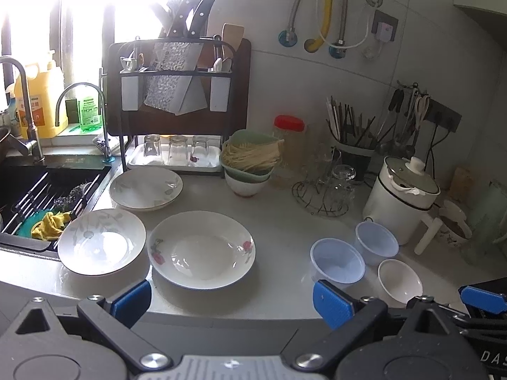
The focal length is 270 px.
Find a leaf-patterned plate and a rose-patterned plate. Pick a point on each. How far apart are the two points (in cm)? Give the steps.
Leaf-patterned plate: at (102, 240), depth: about 51.2 cm
Rose-patterned plate: at (202, 249), depth: about 52.6 cm
Offset across the image: about 21.4 cm
Depth offset = 52.6 - 51.2 = 1.4 cm
Distance = sqrt(offset across the image^2 + depth offset^2) = sqrt(21.4^2 + 1.4^2) = 21.4 cm
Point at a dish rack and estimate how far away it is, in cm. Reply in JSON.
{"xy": [186, 73], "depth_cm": 55.3}
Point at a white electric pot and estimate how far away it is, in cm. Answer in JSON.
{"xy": [402, 197], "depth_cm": 53.1}
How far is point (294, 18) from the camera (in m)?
0.568
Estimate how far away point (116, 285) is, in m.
0.435
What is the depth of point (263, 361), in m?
0.061
